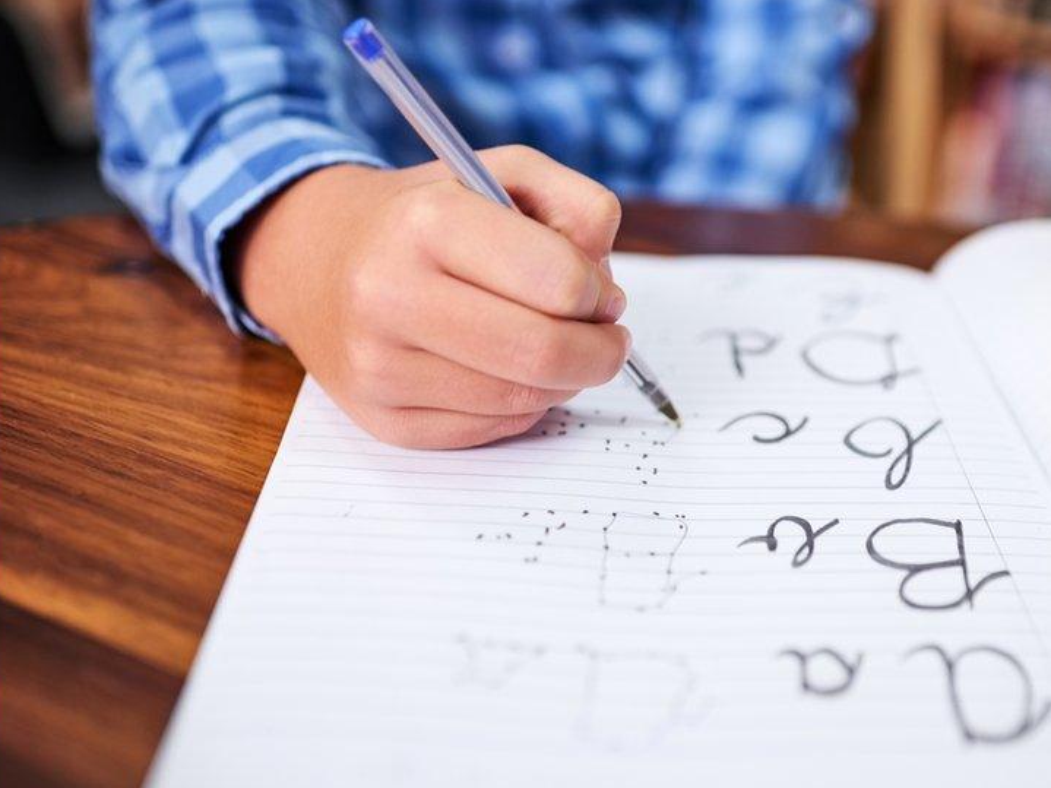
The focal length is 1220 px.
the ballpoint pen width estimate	0.6 cm
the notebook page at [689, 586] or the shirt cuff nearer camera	The notebook page
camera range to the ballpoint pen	29.4 cm
